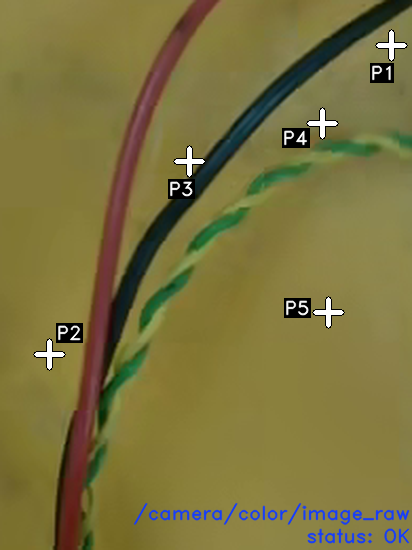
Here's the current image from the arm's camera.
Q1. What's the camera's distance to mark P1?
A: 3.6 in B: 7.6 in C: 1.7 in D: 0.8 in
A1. A

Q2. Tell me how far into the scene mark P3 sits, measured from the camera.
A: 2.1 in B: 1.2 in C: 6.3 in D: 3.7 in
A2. D

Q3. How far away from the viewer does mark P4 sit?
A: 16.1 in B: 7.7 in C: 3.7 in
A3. C

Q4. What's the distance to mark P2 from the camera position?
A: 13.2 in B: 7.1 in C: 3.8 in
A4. C

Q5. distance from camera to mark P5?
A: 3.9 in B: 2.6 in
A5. A

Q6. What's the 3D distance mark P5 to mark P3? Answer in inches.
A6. 0.9 in

